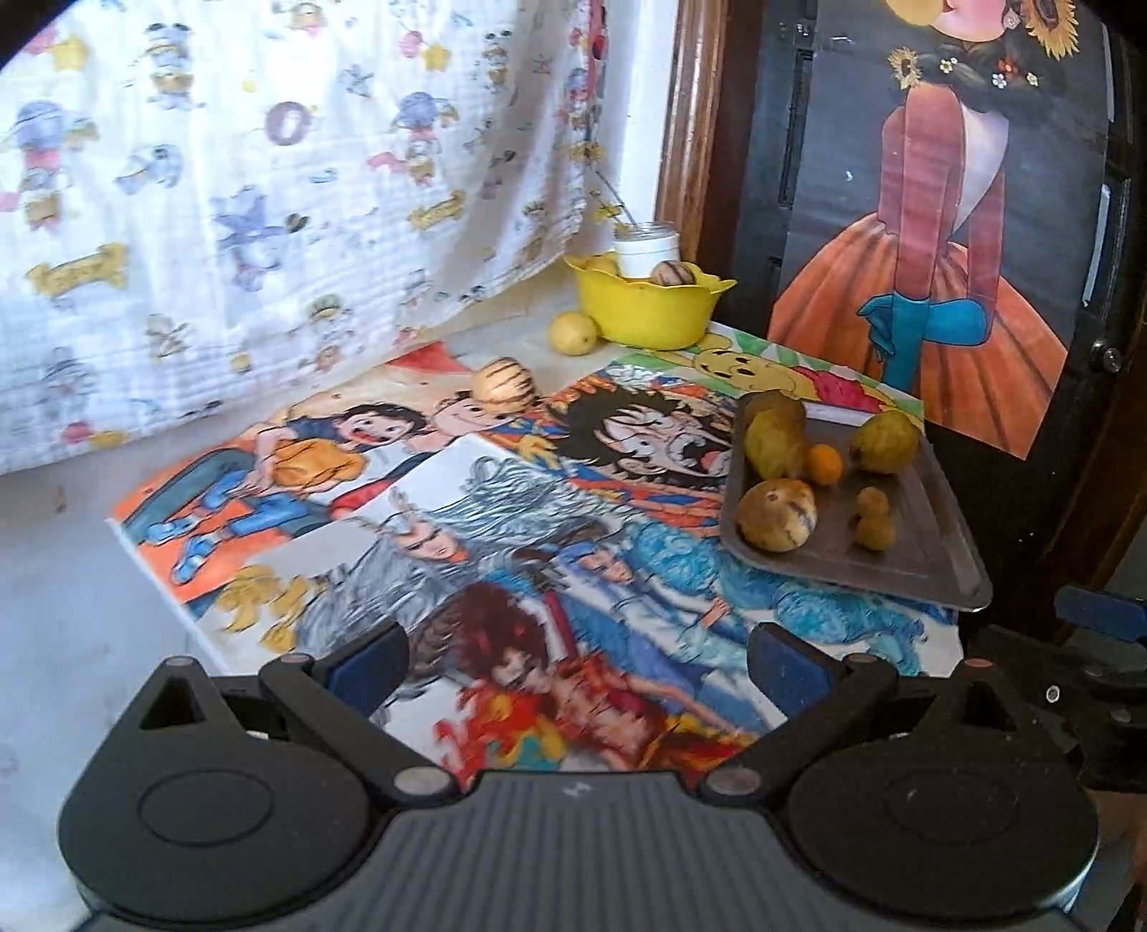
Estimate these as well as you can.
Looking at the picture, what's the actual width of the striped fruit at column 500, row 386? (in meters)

0.049m

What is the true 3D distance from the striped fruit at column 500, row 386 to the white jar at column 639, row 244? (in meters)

0.287m

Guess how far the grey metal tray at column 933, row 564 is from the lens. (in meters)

0.323m

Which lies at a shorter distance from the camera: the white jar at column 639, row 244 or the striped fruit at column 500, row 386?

the striped fruit

